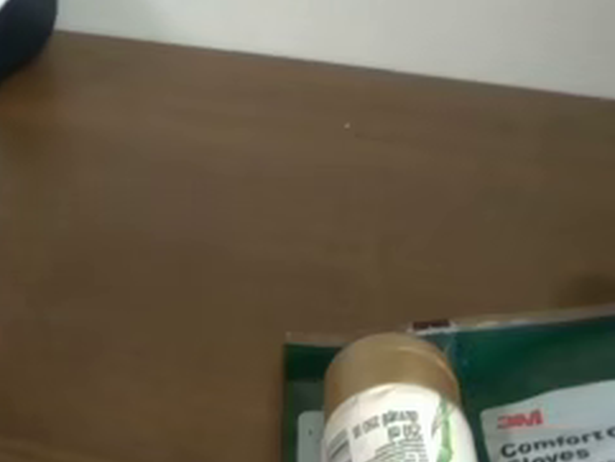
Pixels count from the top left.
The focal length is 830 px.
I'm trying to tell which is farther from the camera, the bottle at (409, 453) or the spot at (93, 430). the spot at (93, 430)
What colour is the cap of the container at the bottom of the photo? Gold or brownish gold
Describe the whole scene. A brown, wood-like surface fills most of the view, with a pale area along the top and a dark object in the top left corner. At the bottom right is a green box or tray with 3M-branded packaging for comfort gloves. A capped container with a white label stands out in front of it.
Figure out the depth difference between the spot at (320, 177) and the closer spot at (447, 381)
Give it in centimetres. 19 cm
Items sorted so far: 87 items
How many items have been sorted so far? 87 items
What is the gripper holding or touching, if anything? No gripper contact is visible
